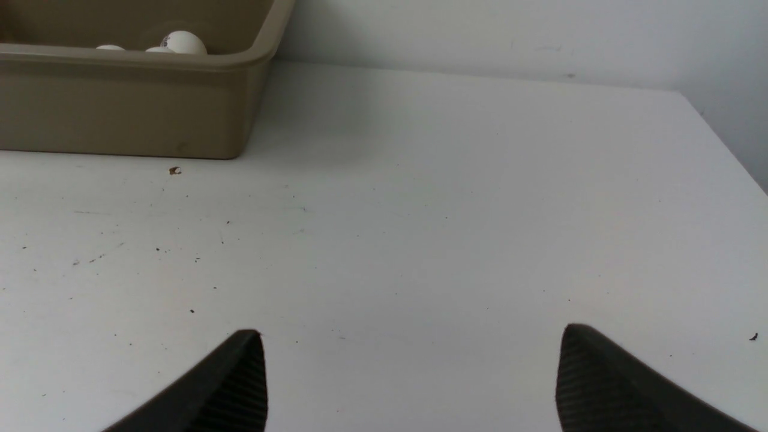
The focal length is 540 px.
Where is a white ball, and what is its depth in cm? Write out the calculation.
Position in the image: (182, 42)
Edges: (163, 41), (203, 43)
Size in pixels = sqrt((203 - 163)^2 + (43 - 41)^2) = 40 px
True size: about 3.4 cm
Distance from the camera = focal length * true size / size in pixels = 540 * 3.4 / 40 = 45.9 cm
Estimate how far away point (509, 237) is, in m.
0.37
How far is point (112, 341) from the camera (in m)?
0.28
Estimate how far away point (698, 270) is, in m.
0.36
